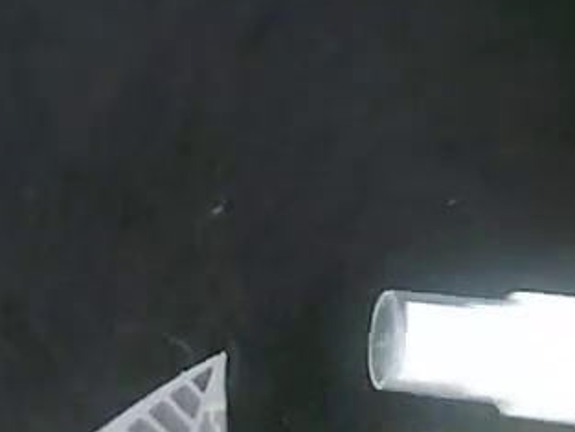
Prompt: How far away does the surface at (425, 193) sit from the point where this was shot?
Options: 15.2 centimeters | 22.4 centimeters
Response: 15.2 centimeters

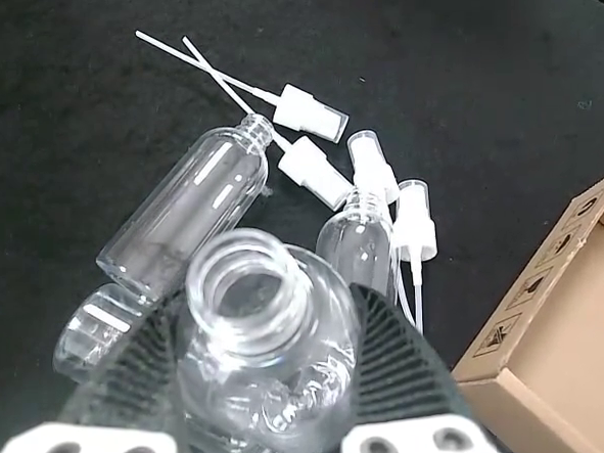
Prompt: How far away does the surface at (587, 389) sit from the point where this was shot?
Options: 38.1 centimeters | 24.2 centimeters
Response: 24.2 centimeters

